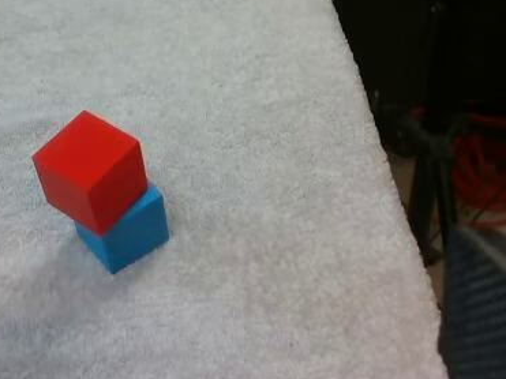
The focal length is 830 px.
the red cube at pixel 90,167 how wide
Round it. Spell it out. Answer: five centimetres
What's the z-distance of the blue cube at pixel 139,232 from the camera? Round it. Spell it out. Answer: forty-three centimetres
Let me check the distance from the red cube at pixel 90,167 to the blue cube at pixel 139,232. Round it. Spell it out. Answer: five centimetres
